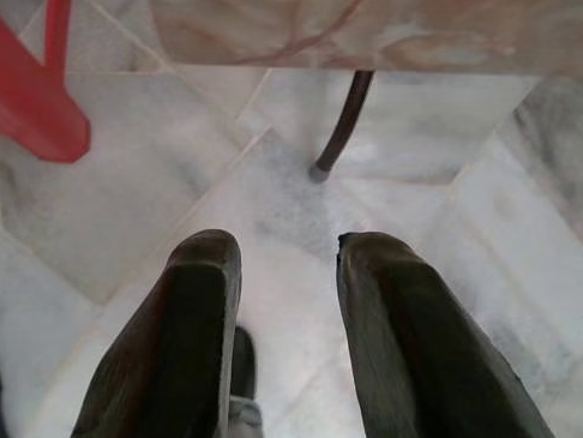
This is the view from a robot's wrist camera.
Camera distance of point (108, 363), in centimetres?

About 6.1 cm.

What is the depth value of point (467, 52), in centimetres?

Roughly 40.6 cm from the viewpoint.

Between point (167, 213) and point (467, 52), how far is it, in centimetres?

Somewhere around 41.6 cm.

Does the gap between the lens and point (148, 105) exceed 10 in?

Yes.

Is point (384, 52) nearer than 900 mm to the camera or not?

Yes.

